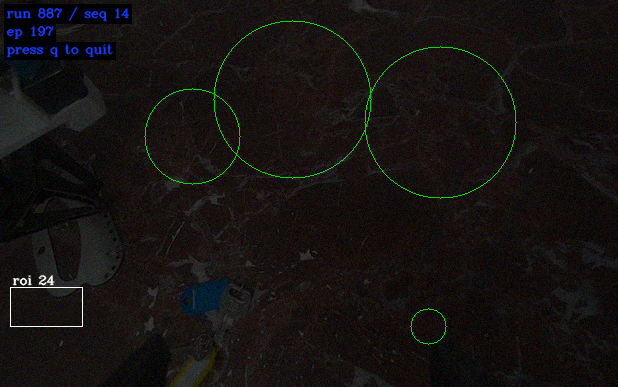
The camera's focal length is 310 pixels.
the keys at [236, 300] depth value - 26 cm
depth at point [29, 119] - 21 cm
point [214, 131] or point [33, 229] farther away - point [214, 131]
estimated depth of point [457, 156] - 28 cm
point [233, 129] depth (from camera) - 33 cm
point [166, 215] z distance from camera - 30 cm
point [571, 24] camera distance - 31 cm
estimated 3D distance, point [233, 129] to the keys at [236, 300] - 16 cm
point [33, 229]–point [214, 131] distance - 18 cm
